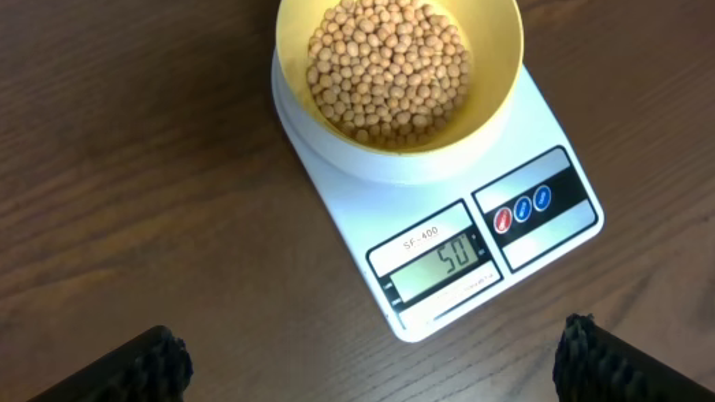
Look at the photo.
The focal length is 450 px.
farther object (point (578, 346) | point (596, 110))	Point (596, 110).
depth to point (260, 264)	27.4 centimetres.
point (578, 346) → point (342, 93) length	18.4 centimetres.
